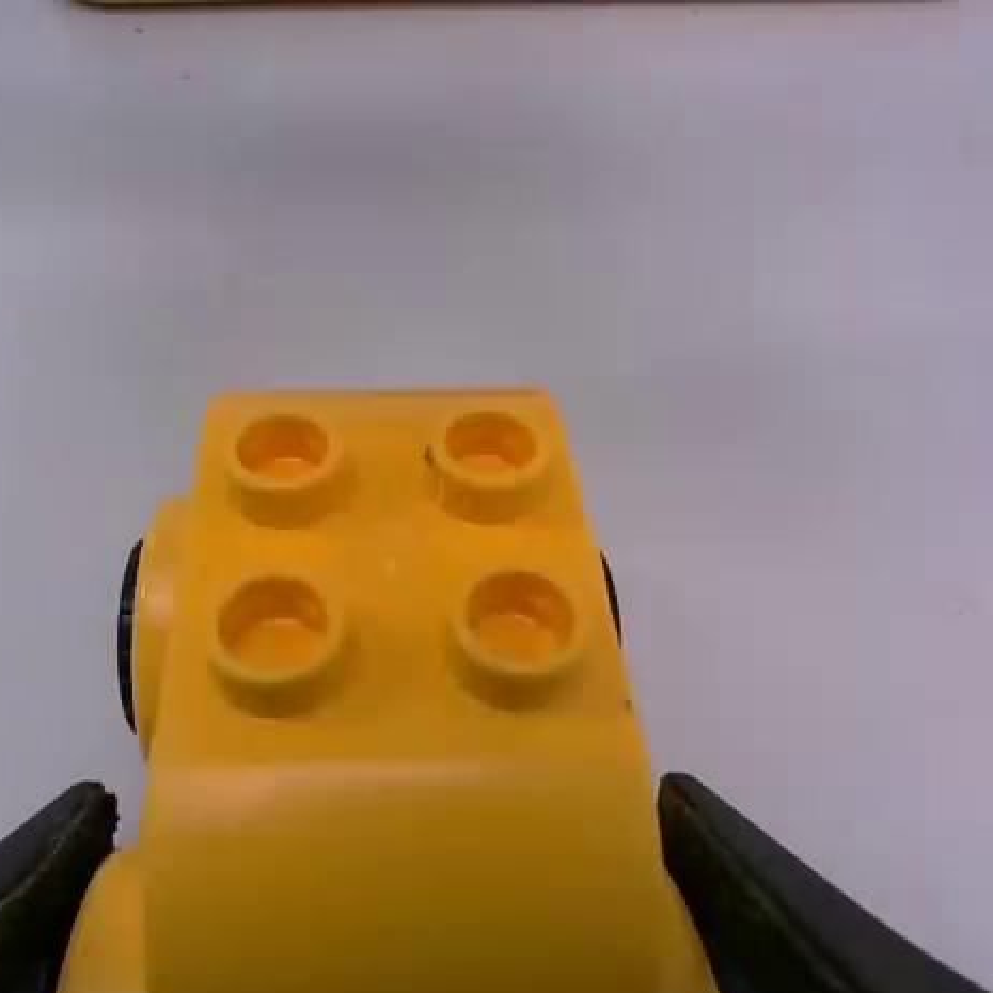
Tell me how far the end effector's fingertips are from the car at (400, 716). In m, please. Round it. Approx. 0.04 m.
